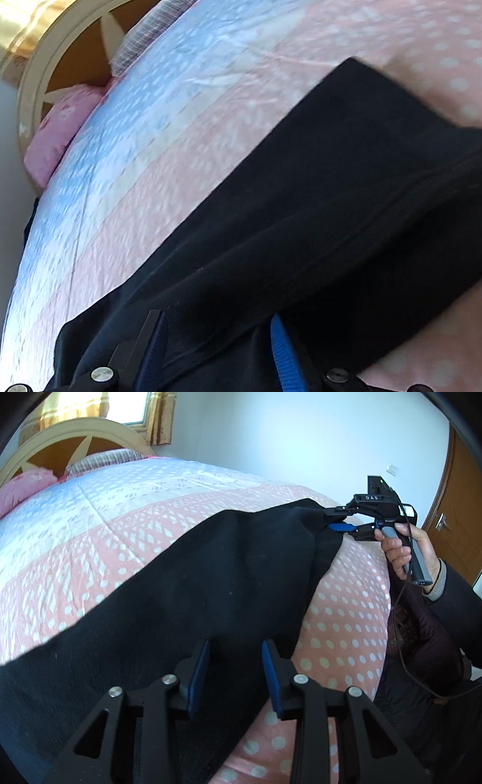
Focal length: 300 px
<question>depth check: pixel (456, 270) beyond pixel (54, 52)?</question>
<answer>no</answer>
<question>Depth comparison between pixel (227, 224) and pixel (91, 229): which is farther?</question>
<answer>pixel (91, 229)</answer>
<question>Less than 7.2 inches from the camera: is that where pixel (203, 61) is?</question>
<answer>no</answer>
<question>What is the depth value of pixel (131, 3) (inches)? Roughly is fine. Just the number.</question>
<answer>53</answer>
